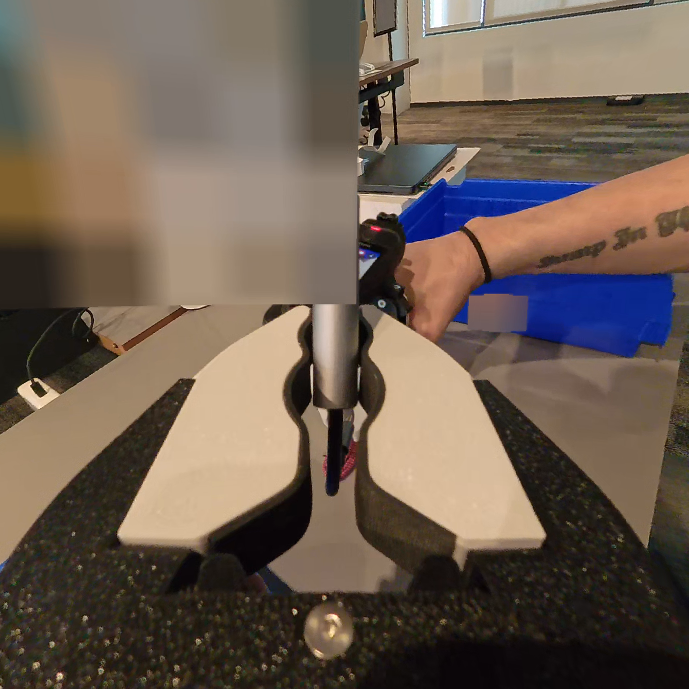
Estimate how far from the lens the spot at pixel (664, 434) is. 0.352 meters
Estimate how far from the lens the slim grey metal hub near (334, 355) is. 0.105 meters
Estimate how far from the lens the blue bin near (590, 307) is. 0.406 meters
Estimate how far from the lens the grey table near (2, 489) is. 0.397 meters
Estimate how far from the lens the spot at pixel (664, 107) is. 3.963 meters
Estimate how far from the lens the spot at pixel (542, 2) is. 4.252 meters
